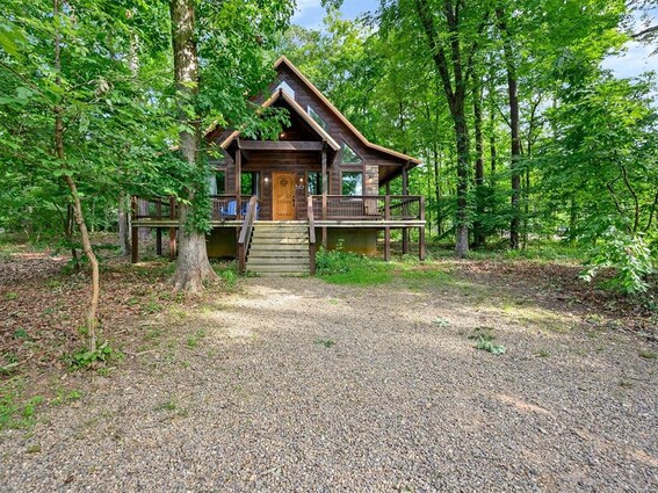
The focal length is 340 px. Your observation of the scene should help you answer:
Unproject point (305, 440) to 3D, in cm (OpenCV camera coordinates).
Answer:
(-17, 139, 242)

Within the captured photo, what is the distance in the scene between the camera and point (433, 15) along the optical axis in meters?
12.7

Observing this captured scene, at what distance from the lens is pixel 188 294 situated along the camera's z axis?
6.43m

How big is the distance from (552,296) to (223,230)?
9.53 metres

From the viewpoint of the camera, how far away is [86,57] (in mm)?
4223

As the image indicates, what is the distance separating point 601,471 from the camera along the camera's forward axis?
2.20m

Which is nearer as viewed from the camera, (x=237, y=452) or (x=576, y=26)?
(x=237, y=452)

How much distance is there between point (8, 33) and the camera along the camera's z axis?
5.71ft

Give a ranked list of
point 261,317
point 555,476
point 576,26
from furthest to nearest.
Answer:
point 576,26, point 261,317, point 555,476

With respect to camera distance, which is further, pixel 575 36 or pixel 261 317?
pixel 575 36

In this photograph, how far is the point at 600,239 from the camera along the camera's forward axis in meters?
5.46

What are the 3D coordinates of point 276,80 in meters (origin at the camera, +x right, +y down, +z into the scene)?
(-2.07, -6.52, 13.22)

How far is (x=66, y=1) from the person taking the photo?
4.03 meters

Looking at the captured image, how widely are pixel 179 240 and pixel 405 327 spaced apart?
4.84m

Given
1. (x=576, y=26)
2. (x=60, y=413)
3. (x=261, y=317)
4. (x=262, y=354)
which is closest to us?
(x=60, y=413)

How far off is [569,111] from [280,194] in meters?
9.47

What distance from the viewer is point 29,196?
5.88 meters

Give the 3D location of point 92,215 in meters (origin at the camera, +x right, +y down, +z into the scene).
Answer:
(-5.12, -0.68, 7.15)

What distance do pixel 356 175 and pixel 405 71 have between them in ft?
19.2

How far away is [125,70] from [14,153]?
6.67ft

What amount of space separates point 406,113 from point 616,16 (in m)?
10.8

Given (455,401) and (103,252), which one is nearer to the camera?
(455,401)

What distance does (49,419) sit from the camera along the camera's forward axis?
255cm
